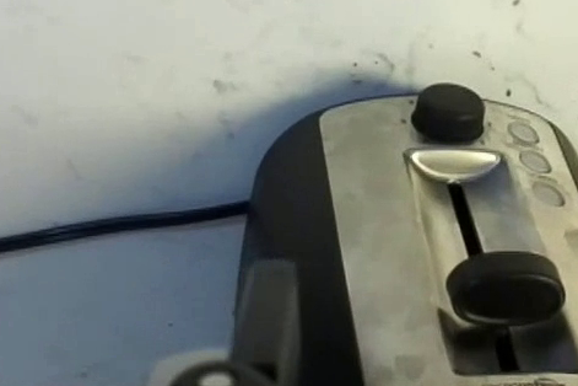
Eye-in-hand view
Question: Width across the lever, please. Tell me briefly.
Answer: Maybe 2.3 centimetres.

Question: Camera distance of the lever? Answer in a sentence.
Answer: The camera is 27.1 centimetres from the lever.

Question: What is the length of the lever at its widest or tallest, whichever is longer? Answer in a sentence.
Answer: It's about 3.6 centimetres long.

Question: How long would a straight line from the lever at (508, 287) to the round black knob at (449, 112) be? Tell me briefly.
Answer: About 9.9 centimetres.

